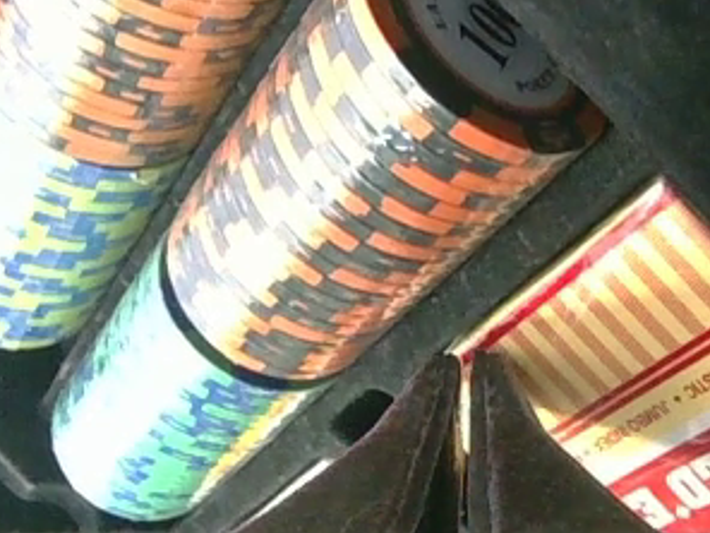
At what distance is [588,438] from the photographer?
144 mm

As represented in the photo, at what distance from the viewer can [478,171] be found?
113 millimetres

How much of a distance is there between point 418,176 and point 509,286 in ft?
0.106

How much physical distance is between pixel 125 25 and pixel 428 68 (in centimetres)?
4.8

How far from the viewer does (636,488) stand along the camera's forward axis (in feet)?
0.469

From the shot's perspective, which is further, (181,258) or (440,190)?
(181,258)

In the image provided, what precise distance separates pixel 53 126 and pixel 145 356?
1.65 inches

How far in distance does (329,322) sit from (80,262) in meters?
0.063

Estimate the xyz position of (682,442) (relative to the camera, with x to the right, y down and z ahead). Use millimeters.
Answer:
(48, 26, 133)

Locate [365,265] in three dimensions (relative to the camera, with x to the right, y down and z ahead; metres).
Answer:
(0.002, 0.000, 0.131)

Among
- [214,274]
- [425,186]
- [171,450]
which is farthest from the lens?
[171,450]

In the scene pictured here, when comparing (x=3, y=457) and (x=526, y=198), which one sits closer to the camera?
(x=526, y=198)

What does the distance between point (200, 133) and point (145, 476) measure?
0.072 metres

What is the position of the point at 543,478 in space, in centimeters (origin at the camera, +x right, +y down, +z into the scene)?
(1.8, 2.1, 9.1)

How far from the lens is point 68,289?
19.1 centimetres

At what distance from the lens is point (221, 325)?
0.151 meters

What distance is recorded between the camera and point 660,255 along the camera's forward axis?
0.120 m

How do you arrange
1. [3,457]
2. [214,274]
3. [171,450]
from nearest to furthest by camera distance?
[214,274] < [171,450] < [3,457]

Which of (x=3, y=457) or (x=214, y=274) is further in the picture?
(x=3, y=457)

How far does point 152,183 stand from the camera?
0.168 m

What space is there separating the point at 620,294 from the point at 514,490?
0.048 metres

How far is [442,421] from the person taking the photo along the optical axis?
0.121 meters

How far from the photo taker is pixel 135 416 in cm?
17.9
